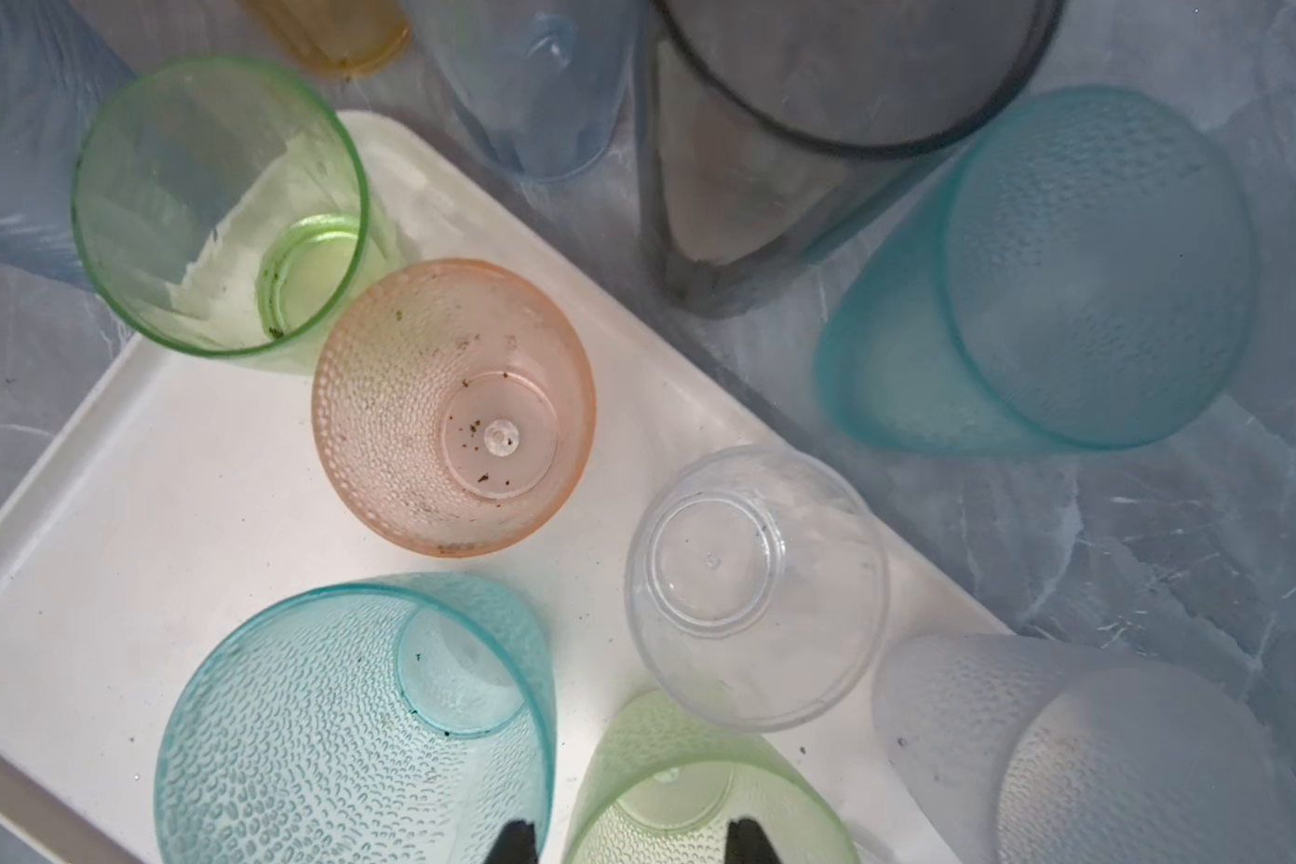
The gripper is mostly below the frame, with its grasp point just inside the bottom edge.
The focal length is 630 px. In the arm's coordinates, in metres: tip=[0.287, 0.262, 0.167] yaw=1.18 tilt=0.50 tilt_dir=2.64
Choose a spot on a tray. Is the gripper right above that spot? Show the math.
Tray: pixel (175, 515)
Spot straight below the gripper: (612, 644)
Offset right in the image ≈ -0.164 m
Offset up in the image ≈ 0.048 m
Image right, in the arm's axes = (cos(yaw), sin(yaw)) = (cos(1.18), sin(1.18)) = (0.381, 0.925)
Image up, in the arm's axes = (-sin(yaw), cos(yaw)) = (-0.925, 0.381)
Move = offset right × image right + offset up × image up = -0.164 × (0.381, 0.925) + 0.048 × (-0.925, 0.381) = (-0.107, -0.133) m
Goal = tip + move = (0.287, 0.262) + (-0.107, -0.133) = (0.180, 0.129) m
Distance to move = √((-0.107)² + (-0.133)²) = 0.171 m
Lined up (within 0.02 m)? 0.171 ≥ 0.02, so no
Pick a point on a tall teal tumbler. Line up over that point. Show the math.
Tall teal tumbler: pixel (1045, 320)
Spot straight below the gripper: (612, 644)
Offset right in the image ≈ 0.099 m
Offset up in the image ≈ 0.090 m
Image right, in the arm's axes = (cos(yaw), sin(yaw)) = (cos(1.18), sin(1.18)) = (0.381, 0.925)
Image up, in the arm's axes = (-sin(yaw), cos(yaw)) = (-0.925, 0.381)
Move = offset right × image right + offset up × image up = 0.099 × (0.381, 0.925) + 0.090 × (-0.925, 0.381) = (-0.046, 0.126) m
Goal = tip + move = (0.287, 0.262) + (-0.046, 0.126) = (0.241, 0.388) m
Distance to move = √((-0.046)² + 0.126²) = 0.134 m
Lined up before the move (within 0.02 m)? 0.134 ≥ 0.02, so no
